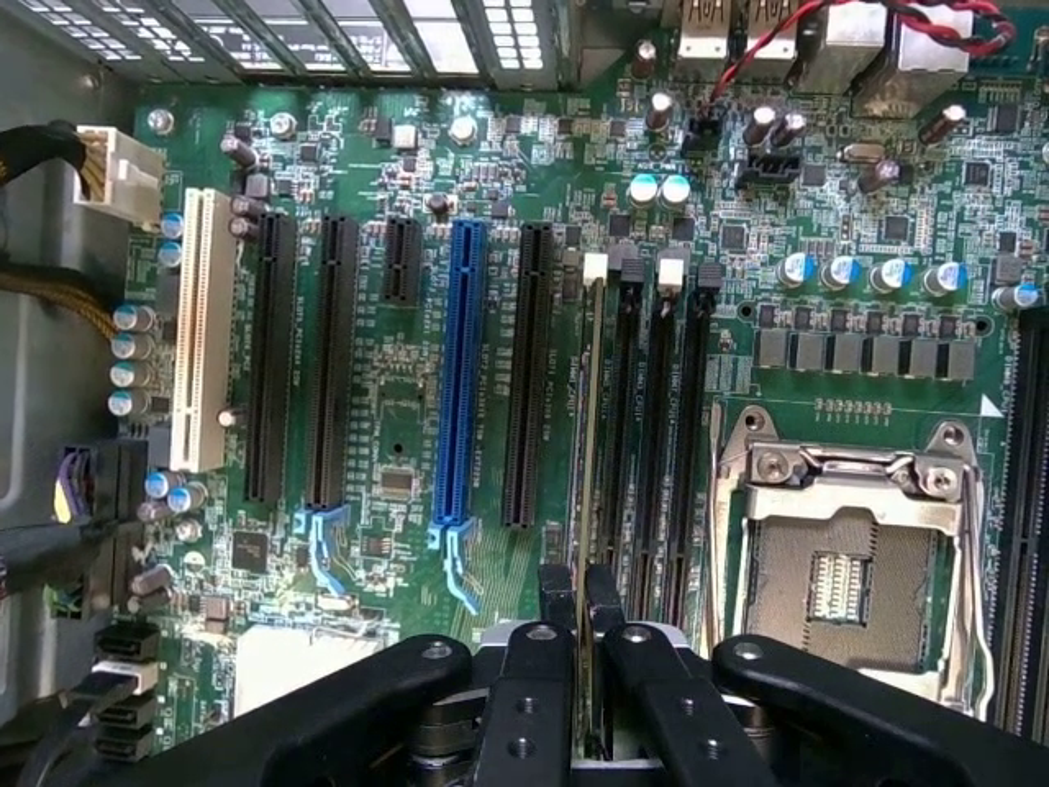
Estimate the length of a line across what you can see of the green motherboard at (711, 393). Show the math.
Physical size ≈ 23.1 cm
Edge pixels: (230, 414), (1011, 381)
Size in the image = √((1011 - 230)² + (414 - 381)²) = 782 px
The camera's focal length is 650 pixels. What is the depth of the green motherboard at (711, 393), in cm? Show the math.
Depth = focal length · physical size / size in the image = 650 · 23.1 / 782 = 19.2 cm
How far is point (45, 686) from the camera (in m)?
0.203
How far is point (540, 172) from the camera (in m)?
0.195
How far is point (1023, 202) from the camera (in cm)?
18.1
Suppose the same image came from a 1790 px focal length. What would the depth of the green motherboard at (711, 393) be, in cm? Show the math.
Depth = focal length · physical size / size in the image = 1790 · 23.1 / 782 = 52.9 cm
